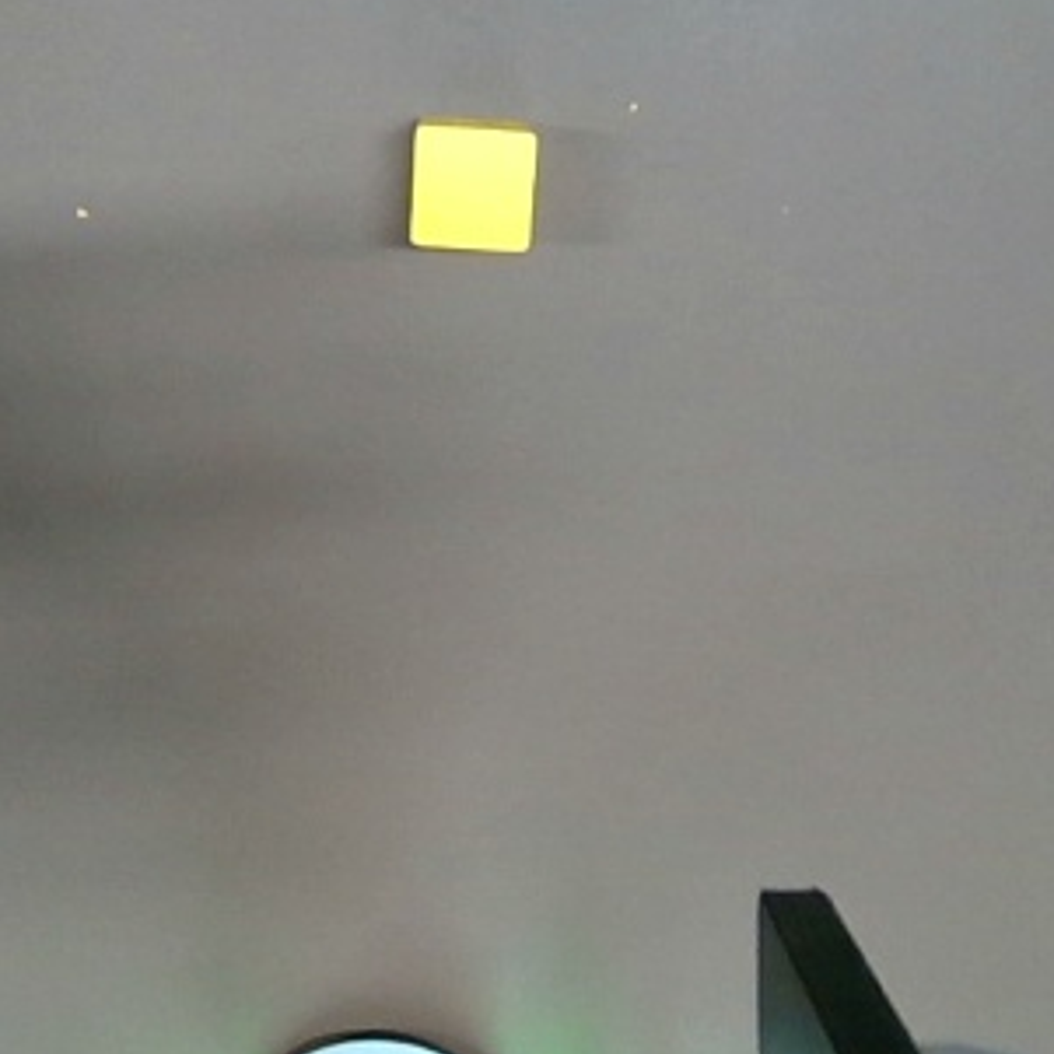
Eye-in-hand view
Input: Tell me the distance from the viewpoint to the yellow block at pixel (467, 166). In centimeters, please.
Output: The distance from the camera to the yellow block at pixel (467, 166) is 55.9 centimeters.
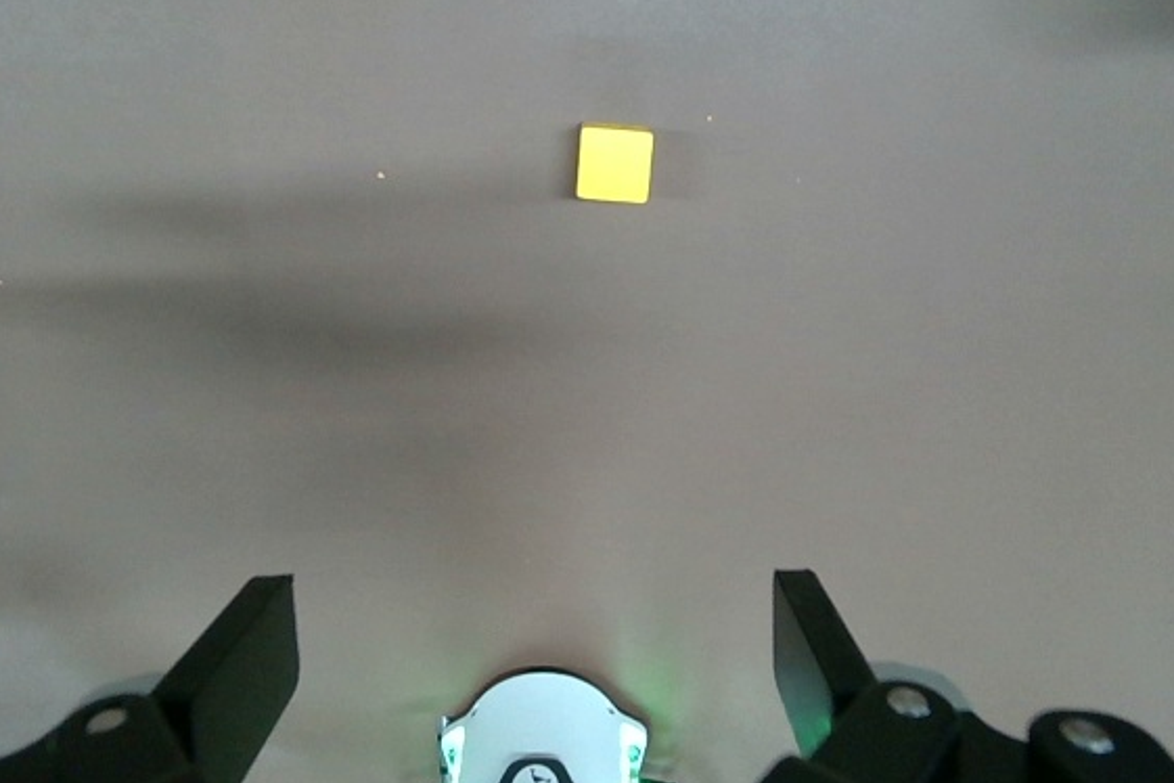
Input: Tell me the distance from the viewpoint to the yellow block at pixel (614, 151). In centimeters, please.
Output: The distance from the camera to the yellow block at pixel (614, 151) is 56.4 centimeters.
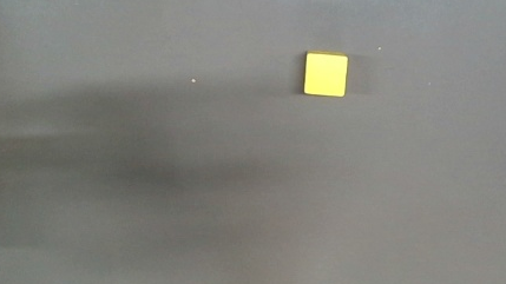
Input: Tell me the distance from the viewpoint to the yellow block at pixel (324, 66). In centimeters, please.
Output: The distance from the camera to the yellow block at pixel (324, 66) is 56.0 centimeters.
